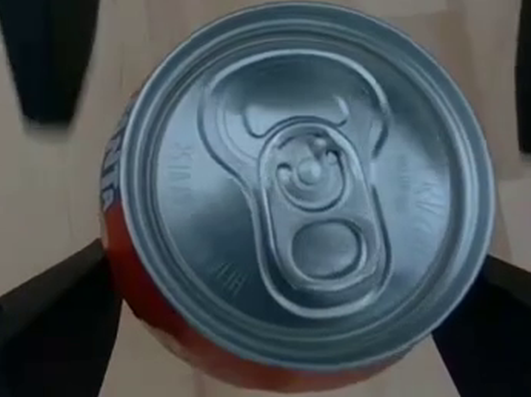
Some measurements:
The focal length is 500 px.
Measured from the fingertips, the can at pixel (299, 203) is 4.0 cm away.
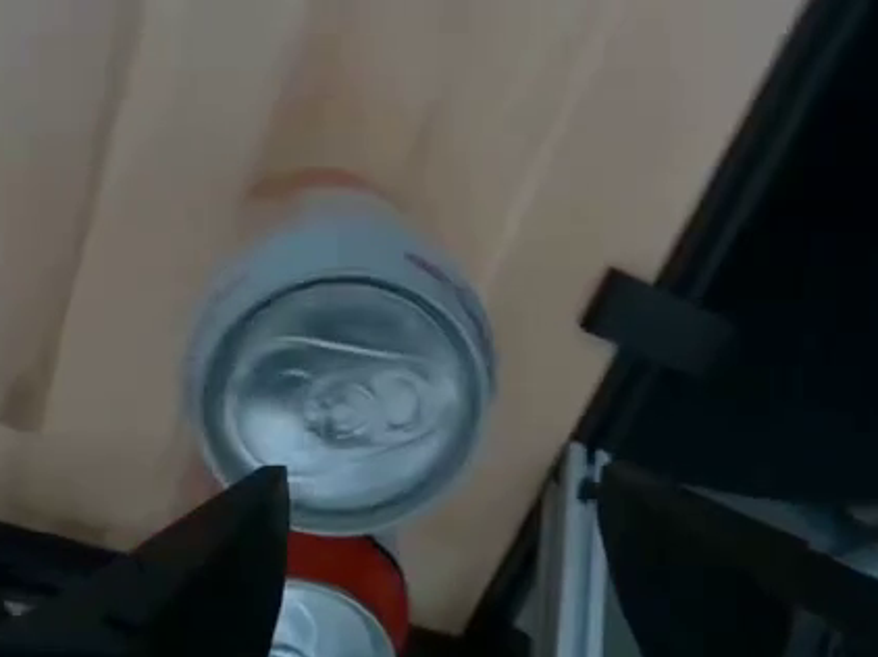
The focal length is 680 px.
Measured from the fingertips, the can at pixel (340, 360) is 3.1 cm away.
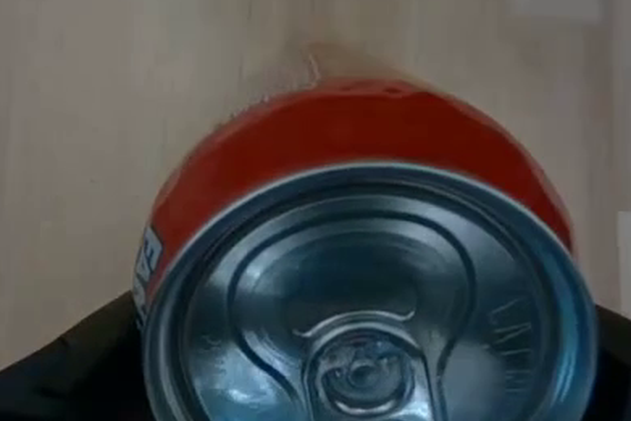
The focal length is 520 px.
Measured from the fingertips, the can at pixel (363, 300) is 4.6 cm away.
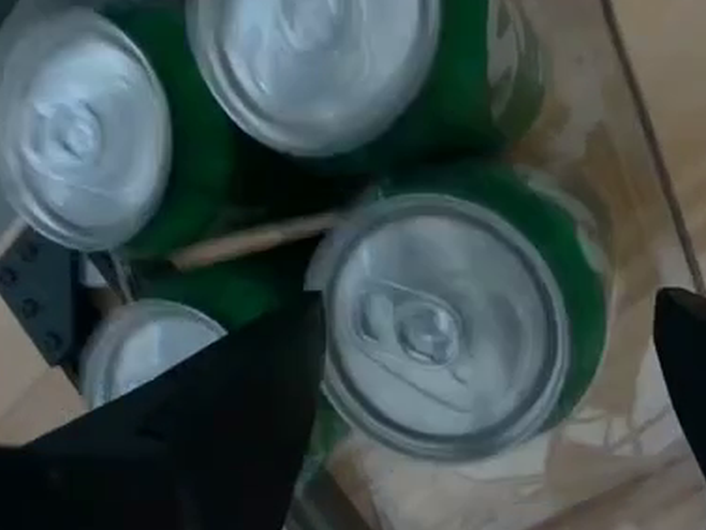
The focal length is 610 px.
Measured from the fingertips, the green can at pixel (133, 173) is 8.2 cm away.
